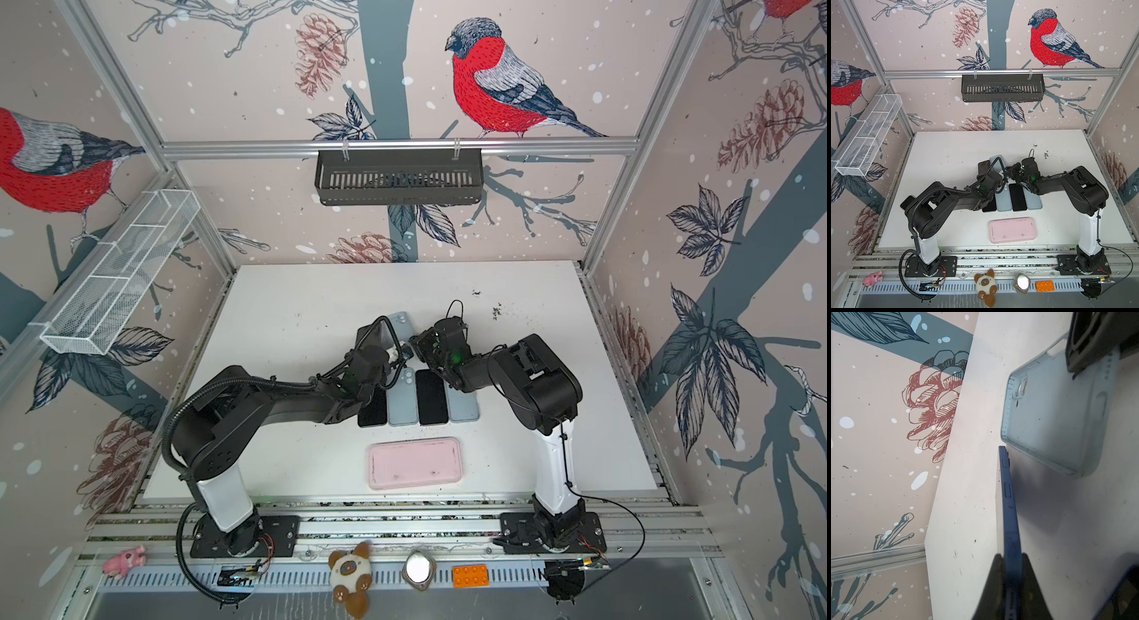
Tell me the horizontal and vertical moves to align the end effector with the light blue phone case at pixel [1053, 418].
0.041 metres to the right, then 0.050 metres up
